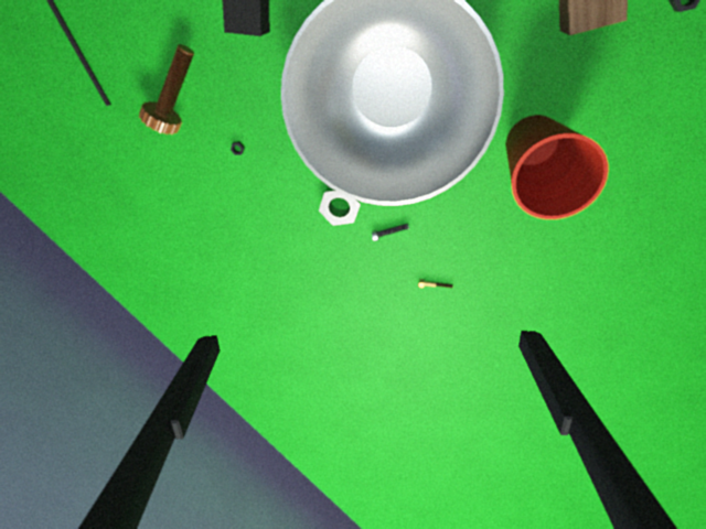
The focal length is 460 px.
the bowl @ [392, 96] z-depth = 43.7 centimetres
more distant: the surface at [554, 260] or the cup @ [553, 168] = The surface at [554, 260]
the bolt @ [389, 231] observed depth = 51.1 centimetres
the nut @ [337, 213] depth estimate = 50.3 centimetres
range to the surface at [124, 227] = 55.4 centimetres
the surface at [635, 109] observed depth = 42.6 centimetres
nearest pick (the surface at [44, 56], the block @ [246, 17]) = The block @ [246, 17]
